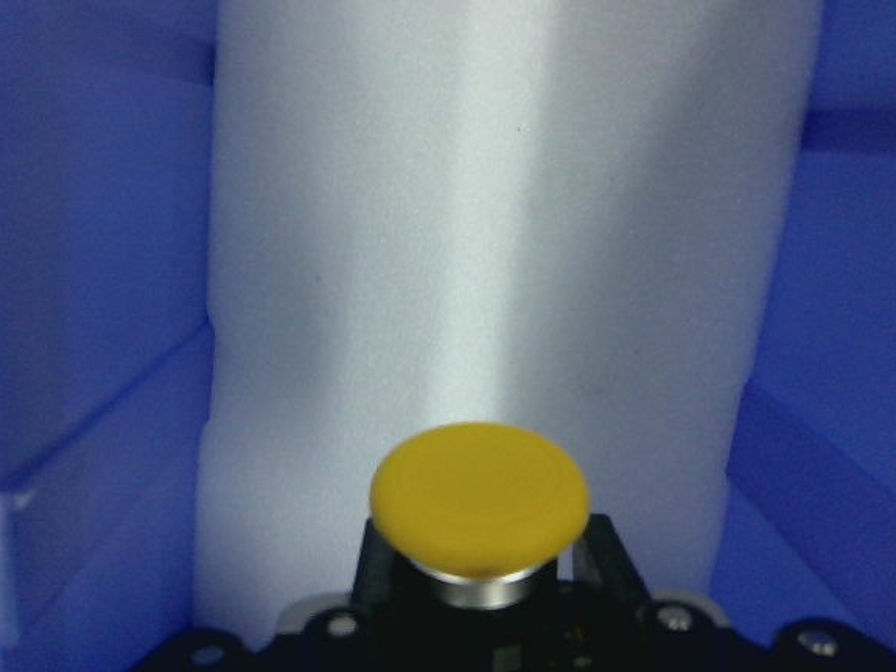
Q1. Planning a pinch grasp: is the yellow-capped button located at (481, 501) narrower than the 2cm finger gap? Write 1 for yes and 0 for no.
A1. 0

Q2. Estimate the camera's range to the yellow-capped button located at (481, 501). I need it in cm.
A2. 13.6cm

